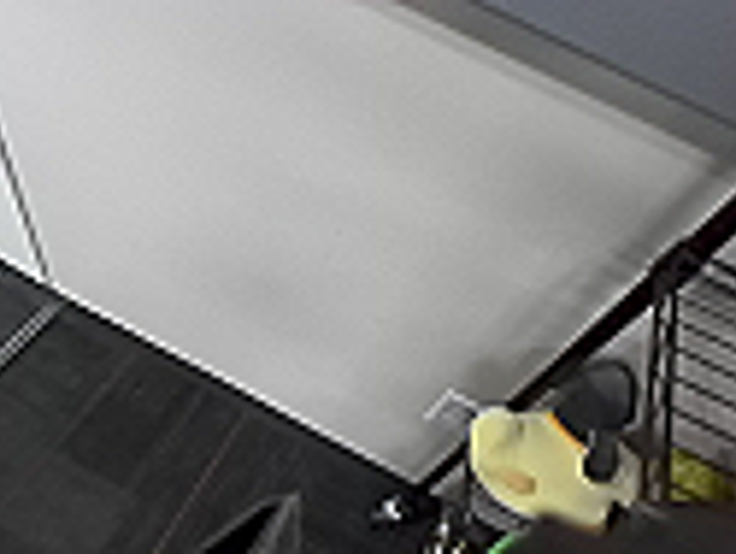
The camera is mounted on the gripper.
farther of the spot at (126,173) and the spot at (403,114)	the spot at (126,173)
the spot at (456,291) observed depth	27.7 in
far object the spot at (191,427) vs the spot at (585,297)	the spot at (191,427)
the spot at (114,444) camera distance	46.3 in
